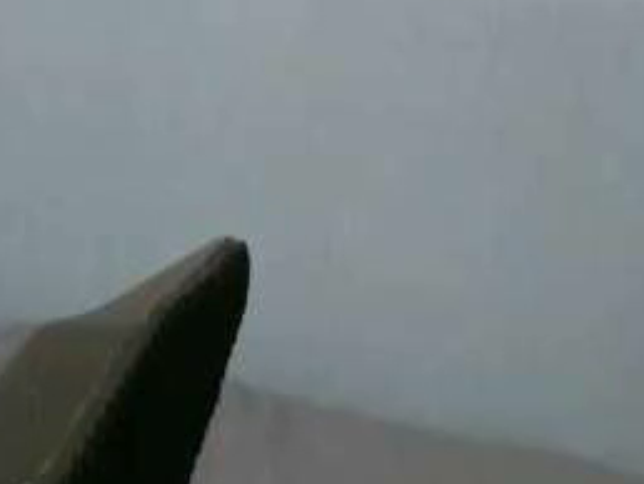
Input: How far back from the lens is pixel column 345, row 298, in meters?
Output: 0.689
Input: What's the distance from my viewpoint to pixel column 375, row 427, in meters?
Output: 0.622
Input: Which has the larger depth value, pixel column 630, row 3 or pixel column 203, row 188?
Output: pixel column 203, row 188
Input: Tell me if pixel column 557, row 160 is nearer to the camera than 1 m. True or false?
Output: True
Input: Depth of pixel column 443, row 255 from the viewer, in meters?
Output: 0.646
